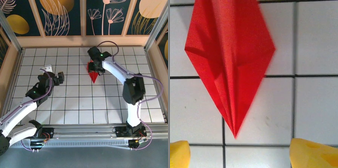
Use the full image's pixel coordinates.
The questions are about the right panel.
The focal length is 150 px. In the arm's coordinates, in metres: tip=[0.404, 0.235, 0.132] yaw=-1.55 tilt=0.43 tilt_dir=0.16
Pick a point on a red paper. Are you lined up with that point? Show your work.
Red paper: pixel (229, 57)
Where the gripper would land: (243, 114)
Gap right in the picture ~ -0.016 m
Gap up in the picture ~ 0.077 m
Picture right, in the arm's axes = (cos(yaw), sin(yaw)) = (cos(-1.55), sin(-1.55)) = (0.021, -1.000)
Picture up, in the arm's axes = (-sin(yaw), cos(yaw)) = (1.000, 0.021)
Move = gap right * picture right + gap up * picture up = -0.016 * (0.021, -1.000) + 0.077 * (1.000, 0.021) = (0.077, 0.018) m
New position = tip + move = (0.404, 0.235) + (0.077, 0.018) = (0.481, 0.253) m
Length of the move = sqrt(0.077**2 + 0.018**2) = 0.079 m
Lined up (within 0.02 m)? 0.079 >= 0.02, so no
